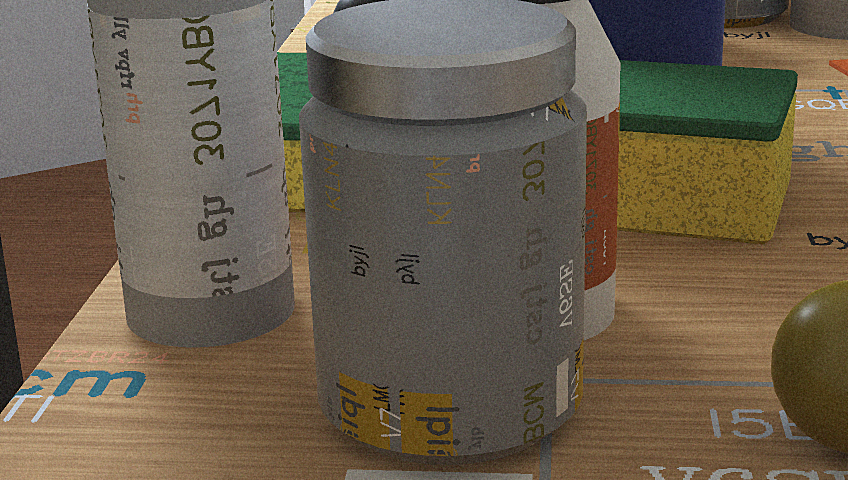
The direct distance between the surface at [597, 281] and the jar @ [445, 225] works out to 9.4 cm.
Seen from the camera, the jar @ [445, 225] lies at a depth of 29.4 cm.
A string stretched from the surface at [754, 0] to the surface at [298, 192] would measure 31.6 cm.
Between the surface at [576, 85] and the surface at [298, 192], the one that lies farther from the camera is the surface at [298, 192].
